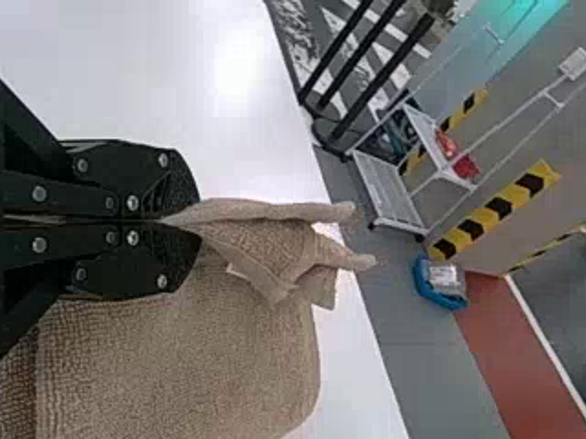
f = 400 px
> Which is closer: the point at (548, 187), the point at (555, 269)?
The point at (548, 187).
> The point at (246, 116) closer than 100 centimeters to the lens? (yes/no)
Yes.
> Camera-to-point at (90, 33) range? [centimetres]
48 centimeters.
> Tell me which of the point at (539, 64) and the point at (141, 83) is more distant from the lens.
The point at (539, 64).
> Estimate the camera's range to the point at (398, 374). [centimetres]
154 centimeters.
